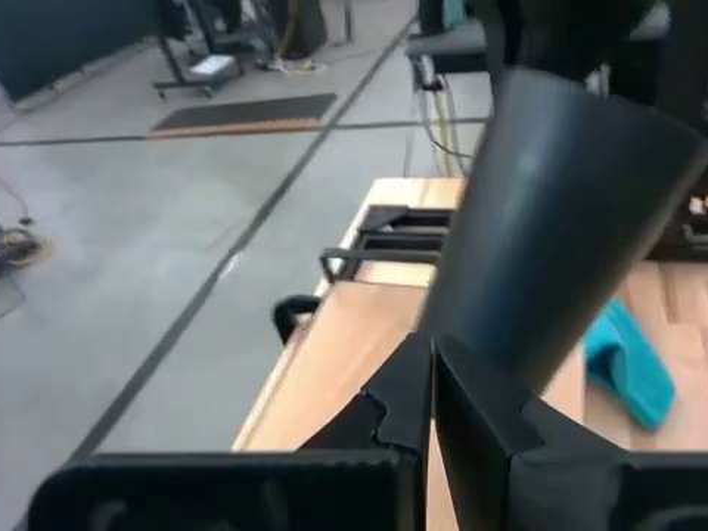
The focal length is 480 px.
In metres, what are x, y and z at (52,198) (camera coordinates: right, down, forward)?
(-1.899, -0.424, 3.130)

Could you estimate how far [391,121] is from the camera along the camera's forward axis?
2893 millimetres

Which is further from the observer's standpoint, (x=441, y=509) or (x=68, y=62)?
(x=68, y=62)

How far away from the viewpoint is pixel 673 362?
17.05 inches

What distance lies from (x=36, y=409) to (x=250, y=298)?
2.793 ft

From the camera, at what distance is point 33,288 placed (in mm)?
2406

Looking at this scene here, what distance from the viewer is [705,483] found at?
0.03 meters

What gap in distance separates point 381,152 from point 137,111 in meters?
2.44

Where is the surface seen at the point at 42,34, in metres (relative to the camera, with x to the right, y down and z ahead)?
(-2.398, -1.780, 3.836)

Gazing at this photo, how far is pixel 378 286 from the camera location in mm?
392

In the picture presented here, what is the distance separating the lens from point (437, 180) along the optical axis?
760 millimetres

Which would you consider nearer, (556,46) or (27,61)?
(556,46)

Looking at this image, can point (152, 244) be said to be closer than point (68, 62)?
Yes

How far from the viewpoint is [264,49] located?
4.03 metres

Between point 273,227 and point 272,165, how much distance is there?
0.64 m

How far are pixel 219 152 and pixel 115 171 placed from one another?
2.376 feet

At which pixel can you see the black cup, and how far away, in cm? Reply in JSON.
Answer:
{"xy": [559, 221], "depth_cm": 15.0}

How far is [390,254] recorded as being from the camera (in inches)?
24.84
